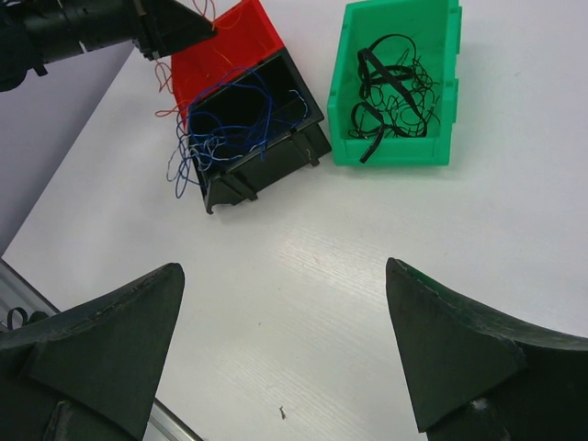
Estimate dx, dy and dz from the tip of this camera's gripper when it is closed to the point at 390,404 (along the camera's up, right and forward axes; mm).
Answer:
(-147, 92, 181)

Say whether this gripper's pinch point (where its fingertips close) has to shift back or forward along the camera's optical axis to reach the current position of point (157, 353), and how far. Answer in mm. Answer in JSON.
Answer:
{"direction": "back", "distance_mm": 29}

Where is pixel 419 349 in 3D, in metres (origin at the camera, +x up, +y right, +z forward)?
(-0.038, 0.037, 0.109)

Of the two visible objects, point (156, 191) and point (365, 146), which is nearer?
point (365, 146)

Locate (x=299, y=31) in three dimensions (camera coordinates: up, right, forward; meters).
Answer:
(0.285, 0.006, 0.536)

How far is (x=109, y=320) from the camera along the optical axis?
0.091m

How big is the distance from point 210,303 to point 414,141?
293mm

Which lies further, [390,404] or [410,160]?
[410,160]

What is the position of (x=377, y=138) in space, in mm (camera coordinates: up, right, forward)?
(87, 83, 372)

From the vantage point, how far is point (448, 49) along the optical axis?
13.66 inches

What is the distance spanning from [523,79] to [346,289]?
0.976 ft

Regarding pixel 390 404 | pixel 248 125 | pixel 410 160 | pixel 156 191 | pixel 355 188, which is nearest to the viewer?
pixel 390 404

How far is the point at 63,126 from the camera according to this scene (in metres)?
0.650

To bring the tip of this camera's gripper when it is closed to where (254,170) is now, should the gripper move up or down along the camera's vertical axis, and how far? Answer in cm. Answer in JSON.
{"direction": "up", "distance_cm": 7.9}

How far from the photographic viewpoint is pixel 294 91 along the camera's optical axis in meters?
0.456

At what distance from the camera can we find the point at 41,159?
0.639m

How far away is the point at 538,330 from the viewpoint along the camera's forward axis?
7.9cm

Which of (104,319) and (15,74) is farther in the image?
(15,74)

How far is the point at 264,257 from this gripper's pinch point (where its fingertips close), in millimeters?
284

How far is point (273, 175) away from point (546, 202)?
0.937 ft

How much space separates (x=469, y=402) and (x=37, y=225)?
709 mm

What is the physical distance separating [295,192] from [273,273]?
0.334 feet

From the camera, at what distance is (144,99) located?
24.19 inches

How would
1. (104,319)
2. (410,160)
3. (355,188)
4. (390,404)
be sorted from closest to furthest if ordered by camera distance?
(104,319) → (390,404) → (410,160) → (355,188)

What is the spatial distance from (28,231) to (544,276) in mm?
733

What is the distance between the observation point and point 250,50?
1.742 feet

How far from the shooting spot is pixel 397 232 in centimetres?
38.2
